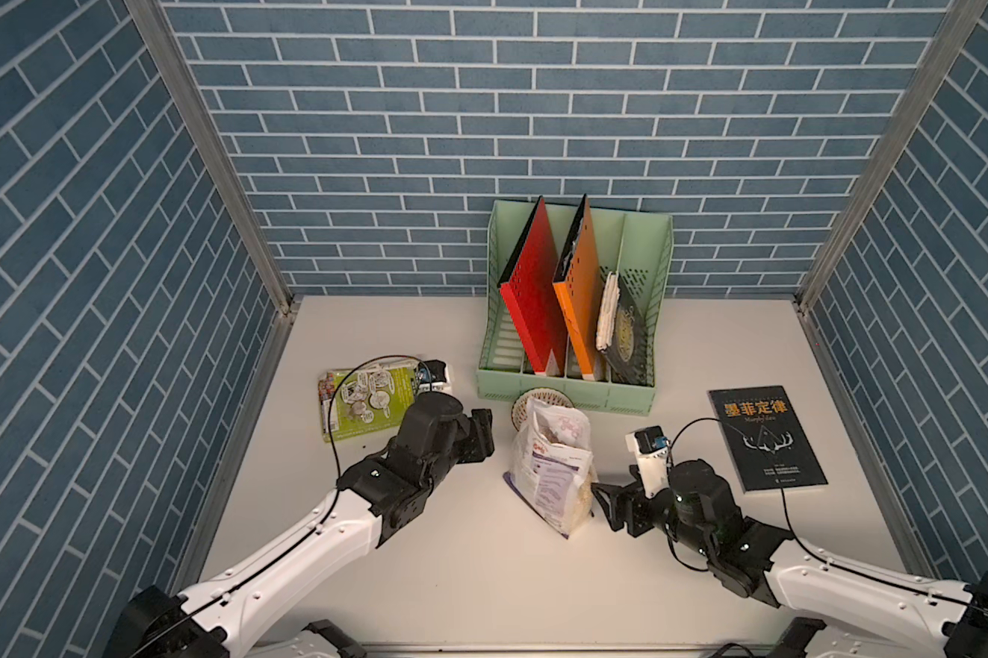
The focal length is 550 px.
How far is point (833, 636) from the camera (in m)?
0.639
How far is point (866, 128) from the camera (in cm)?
96.6
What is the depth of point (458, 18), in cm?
82.4
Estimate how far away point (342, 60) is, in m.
0.870
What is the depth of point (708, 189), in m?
1.057
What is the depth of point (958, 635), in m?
0.441
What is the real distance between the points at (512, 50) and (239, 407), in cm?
83.9
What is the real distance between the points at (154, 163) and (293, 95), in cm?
24.1
